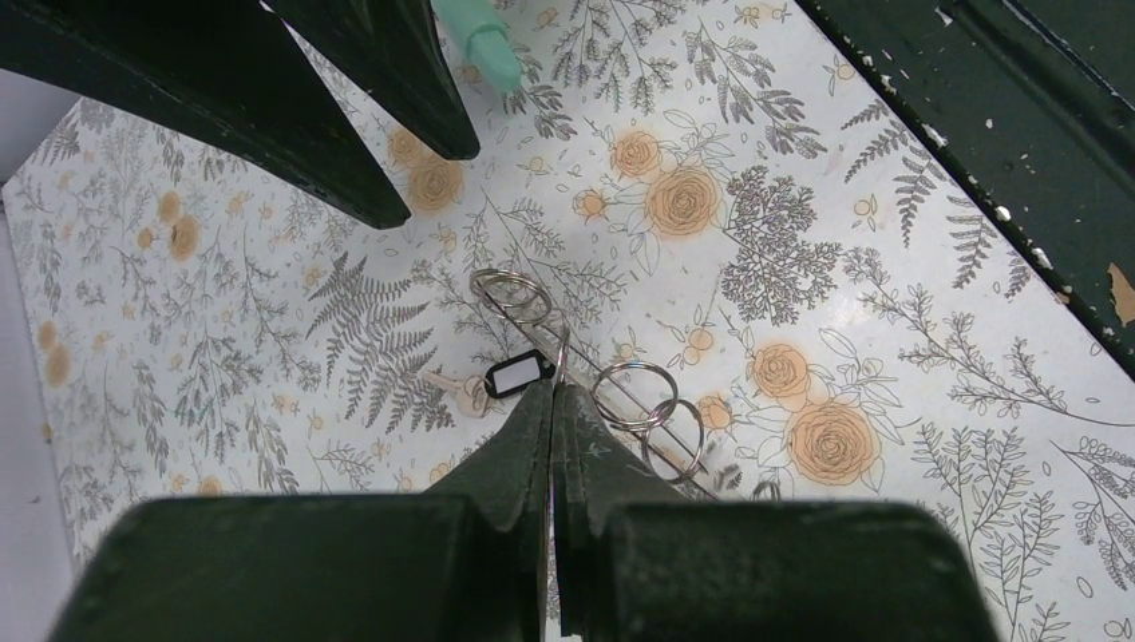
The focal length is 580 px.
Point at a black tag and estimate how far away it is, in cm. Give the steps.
Position in the image: (514, 373)
Endpoints: (486, 386), (550, 361)
Size in the image = √((550 − 486)² + (386 − 361)²) = 69 px
Physical size ≈ 4.3 cm
Distance = focal length × physical size ÷ size in the image = 580 × 4.3 ÷ 69 = 36.1 cm
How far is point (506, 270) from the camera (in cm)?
35.9
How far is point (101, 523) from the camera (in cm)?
49.1
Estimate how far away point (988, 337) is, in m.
0.254
